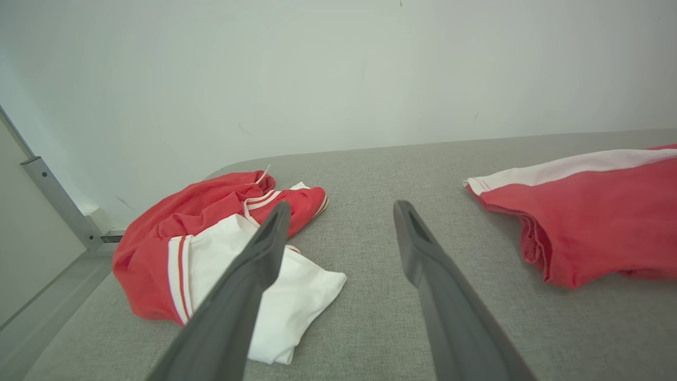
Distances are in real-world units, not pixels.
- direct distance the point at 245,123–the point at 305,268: 55.1 cm
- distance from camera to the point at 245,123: 66.4 cm
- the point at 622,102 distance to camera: 58.6 cm
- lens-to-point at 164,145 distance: 70.7 cm
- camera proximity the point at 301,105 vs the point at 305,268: the point at 305,268
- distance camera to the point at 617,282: 20.2 cm
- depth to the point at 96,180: 77.7 cm
